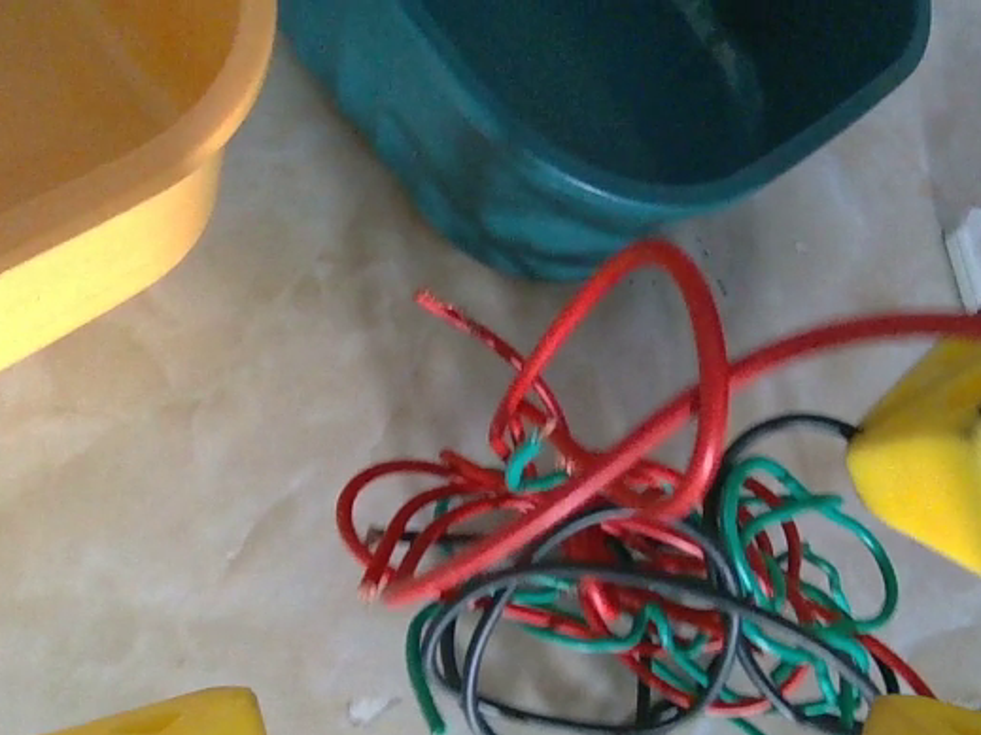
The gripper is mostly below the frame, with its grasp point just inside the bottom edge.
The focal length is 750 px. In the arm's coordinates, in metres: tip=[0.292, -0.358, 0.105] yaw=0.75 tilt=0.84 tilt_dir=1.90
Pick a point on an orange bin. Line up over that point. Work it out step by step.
Orange bin: at (104, 104)
Going straight down, the gripper lands at: (416, 711)
Gap right in the picture ≈ -0.080 m
Gap up in the picture ≈ 0.134 m
Picture right, in the arm's axes = (cos(yaw), sin(yaw)) = (cos(0.75), sin(0.75)) = (0.732, 0.682)
Picture up, in the arm's axes = (-sin(yaw), cos(yaw)) = (-0.682, 0.732)
Move = gap right * picture right + gap up * picture up = -0.080 * (0.732, 0.682) + 0.134 * (-0.682, 0.732) = (-0.150, 0.044) m
Goal = tip + move = (0.292, -0.358) + (-0.150, 0.044) = (0.142, -0.314) m
Length of the move = sqrt((-0.150)^2 + 0.044^2) = 0.156 m
Lined up already (within 0.02 m)? 0.156 >= 0.02, so no
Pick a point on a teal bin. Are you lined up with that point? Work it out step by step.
Teal bin: at (537, 174)
Going straight down, the gripper lands at: (416, 711)
Gap right in the picture ≈ 0.006 m
Gap up in the picture ≈ 0.104 m
Picture right, in the arm's axes = (cos(yaw), sin(yaw)) = (cos(0.75), sin(0.75)) = (0.732, 0.682)
Picture up, in the arm's axes = (-sin(yaw), cos(yaw)) = (-0.682, 0.732)
Move = gap right * picture right + gap up * picture up = 0.006 * (0.732, 0.682) + 0.104 * (-0.682, 0.732) = (-0.067, 0.080) m
Goal = tip + move = (0.292, -0.358) + (-0.067, 0.080) = (0.225, -0.278) m
Length of the move = sqrt((-0.067)^2 + 0.080^2) = 0.104 m
Lined up (within 0.02 m)? 0.104 >= 0.02, so no
